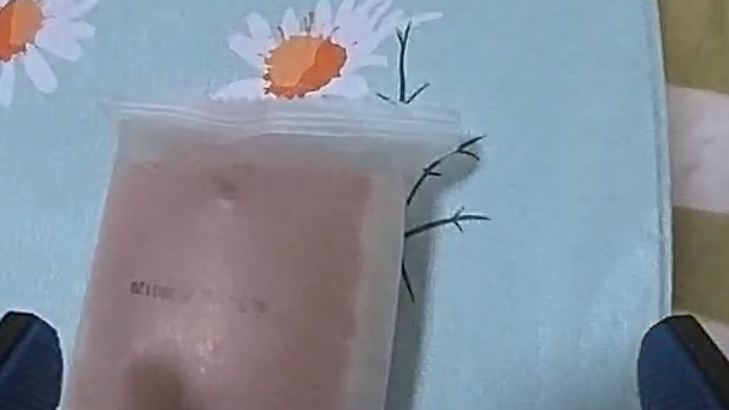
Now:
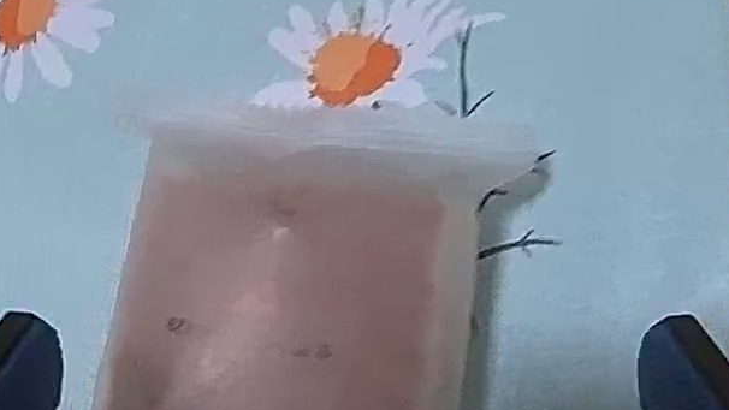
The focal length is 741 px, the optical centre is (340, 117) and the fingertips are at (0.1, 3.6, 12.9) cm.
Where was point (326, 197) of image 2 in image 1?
[265, 174]
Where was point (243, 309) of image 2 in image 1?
[194, 272]
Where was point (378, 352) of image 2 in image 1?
[312, 310]
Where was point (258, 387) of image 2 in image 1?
[208, 340]
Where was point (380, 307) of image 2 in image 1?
[313, 269]
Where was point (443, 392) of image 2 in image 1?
[373, 347]
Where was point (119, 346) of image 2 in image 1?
[92, 309]
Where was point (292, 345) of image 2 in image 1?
[236, 303]
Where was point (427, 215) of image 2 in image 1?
[355, 189]
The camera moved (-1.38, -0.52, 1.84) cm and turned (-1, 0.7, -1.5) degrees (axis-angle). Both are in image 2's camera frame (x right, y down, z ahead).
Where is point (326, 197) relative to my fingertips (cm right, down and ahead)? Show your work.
In image 1: (265, 174)
Lens distortion: small
With the camera's turn undone = (265, 174) rotated by (1, -0.7, 1.5) degrees = (255, 159)
Shift in x = 255 - 326 = -71 px
Pixels from centre = 255 - 340 = -85 px
Depth = (focal length * move right - pixels from centre * move ahead) / shift = (741 * (-1.38) - (-85) * 1.84) / (-71) = (-1022.58 - (-156.4)) / (-71) = -866.18 / (-71) = 12.2 cm
Right of the camera = (x - centre x) * depth / focal length = (326 - 340) * 12.2 / 741 = -0.2 cm
Down from the camera = (y - centre y) * depth / focal length = (197 - 117) * 12.2 / 741 = 1.3 cm
Offset = (right, down, depth) - fingertips = (-0.2, 1.3, 12.2) - (0.1, 3.6, 12.9) = (-0.3, -2.3, -0.7) cm
If I closed now, would that point be between the fingertips? no
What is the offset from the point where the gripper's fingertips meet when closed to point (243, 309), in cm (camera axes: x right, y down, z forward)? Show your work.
In image 1: (194, 272)
Lens distortion: small
With the camera's turn undone = (194, 272) rotated by (1, -0.7, 1.5) degrees = (181, 255)
Shift in x = 181 - 243 = -62 px
Pixels from centre = 181 - 340 = -159 px
Depth = (focal length * move right - pixels from centre * move ahead) / shift = (741 * (-1.38) - (-159) * 1.84) / (-62) = (-1022.58 - (-292.56)) / (-62) = -730.02 / (-62) = 11.8 cm
Right of the camera = (x - centre x) * depth / focal length = (243 - 340) * 11.8 / 741 = -1.5 cm
Down from the camera = (y - centre y) * depth / focal length = (309 - 117) * 11.8 / 741 = 3.1 cm
Offset = (right, down, depth) - fingertips = (-1.5, 3.1, 11.8) - (0.1, 3.6, 12.9) = (-1.6, -0.5, -1.1) cm
If I closed now, would that point be between the fingertips? yes
